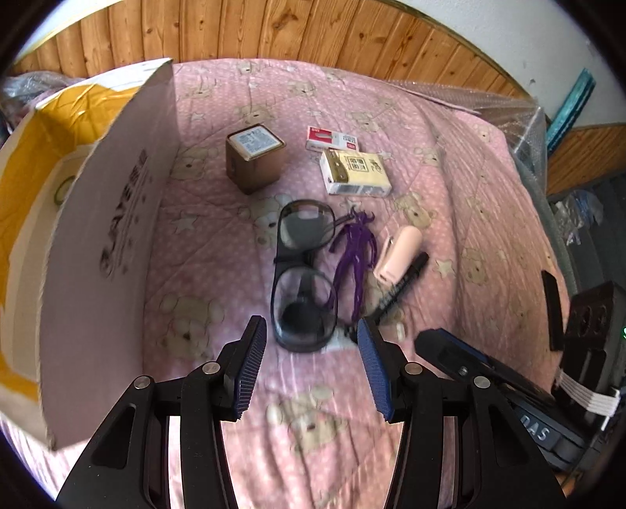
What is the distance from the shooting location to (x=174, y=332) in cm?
16.8

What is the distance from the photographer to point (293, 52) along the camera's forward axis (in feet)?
1.28

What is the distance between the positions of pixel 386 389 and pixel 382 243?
19.6 centimetres

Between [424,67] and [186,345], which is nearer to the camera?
[186,345]

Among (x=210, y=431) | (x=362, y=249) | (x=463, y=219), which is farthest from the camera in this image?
(x=463, y=219)

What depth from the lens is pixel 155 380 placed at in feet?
0.48

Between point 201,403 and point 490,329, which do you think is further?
point 490,329

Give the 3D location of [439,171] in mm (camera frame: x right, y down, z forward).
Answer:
(196, -133, 311)

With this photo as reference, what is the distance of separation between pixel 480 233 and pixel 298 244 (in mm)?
293

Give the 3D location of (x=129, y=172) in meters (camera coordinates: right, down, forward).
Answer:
(-0.126, -0.061, 0.126)

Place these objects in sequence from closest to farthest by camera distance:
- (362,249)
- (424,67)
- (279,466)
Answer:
(279,466) < (362,249) < (424,67)

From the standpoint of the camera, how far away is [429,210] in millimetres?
282

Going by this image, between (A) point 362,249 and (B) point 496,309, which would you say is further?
(B) point 496,309

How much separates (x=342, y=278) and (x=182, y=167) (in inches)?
8.35

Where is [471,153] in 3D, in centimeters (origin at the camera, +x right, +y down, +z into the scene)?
(36.3, -23.9, 41.5)

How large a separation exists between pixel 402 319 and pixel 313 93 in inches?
15.13

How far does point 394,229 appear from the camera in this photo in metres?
0.26

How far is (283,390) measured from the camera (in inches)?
6.74

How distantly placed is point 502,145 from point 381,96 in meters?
0.39

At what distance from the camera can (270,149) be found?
20.8 cm

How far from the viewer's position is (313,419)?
0.17m

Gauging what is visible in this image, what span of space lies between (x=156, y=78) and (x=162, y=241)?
0.15 meters

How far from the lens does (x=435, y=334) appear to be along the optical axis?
0.421 feet
